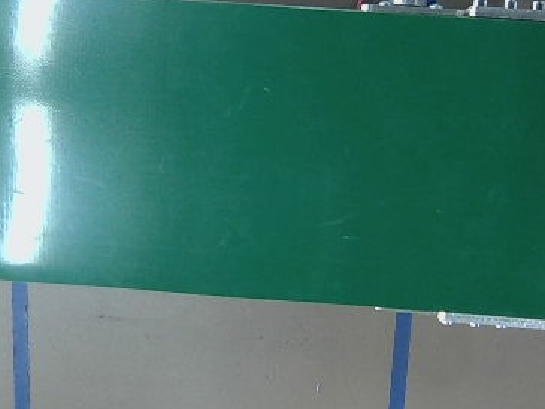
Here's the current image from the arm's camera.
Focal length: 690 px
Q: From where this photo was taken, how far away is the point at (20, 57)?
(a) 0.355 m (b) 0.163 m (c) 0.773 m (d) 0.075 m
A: (a) 0.355 m
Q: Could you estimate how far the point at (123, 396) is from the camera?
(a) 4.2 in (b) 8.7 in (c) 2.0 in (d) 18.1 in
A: (d) 18.1 in
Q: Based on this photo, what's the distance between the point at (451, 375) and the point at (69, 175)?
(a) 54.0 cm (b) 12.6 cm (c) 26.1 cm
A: (c) 26.1 cm
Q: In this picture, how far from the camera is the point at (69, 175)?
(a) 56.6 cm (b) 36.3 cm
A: (b) 36.3 cm
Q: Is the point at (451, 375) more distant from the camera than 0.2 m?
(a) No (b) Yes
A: (b) Yes
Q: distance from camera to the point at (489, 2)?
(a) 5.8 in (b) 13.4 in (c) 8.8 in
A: (b) 13.4 in
